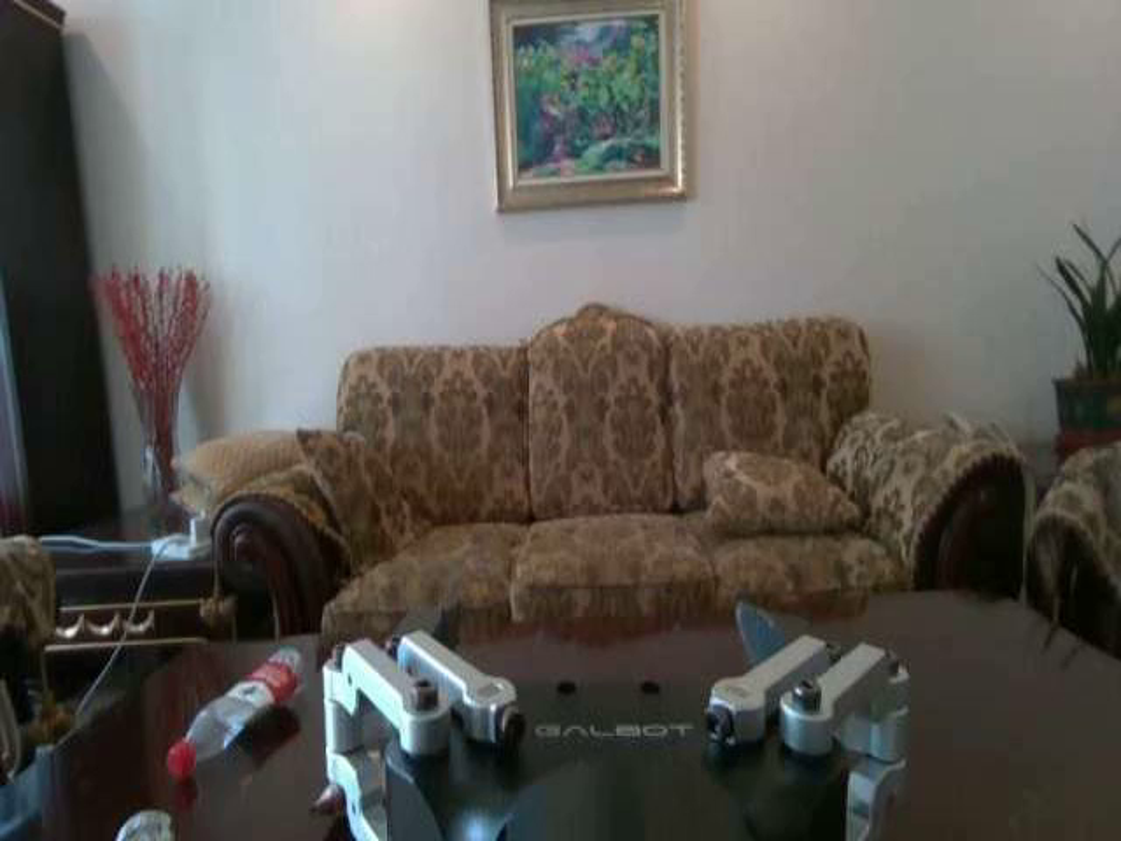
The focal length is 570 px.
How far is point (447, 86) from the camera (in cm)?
235.3
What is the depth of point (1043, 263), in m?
2.341
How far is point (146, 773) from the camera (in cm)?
78.0
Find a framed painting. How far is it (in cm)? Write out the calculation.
Position in the image: (591, 104)
Endpoints: (494, 106), (685, 98)
Size in the image = sqrt((685 - 494)**2 + (106 - 98)**2) = 191 px
Actual size ~ 78.3 cm
Distance from the camera = focal length * actual size / size in the image = 570 * 78.3 / 191 = 233.7 cm
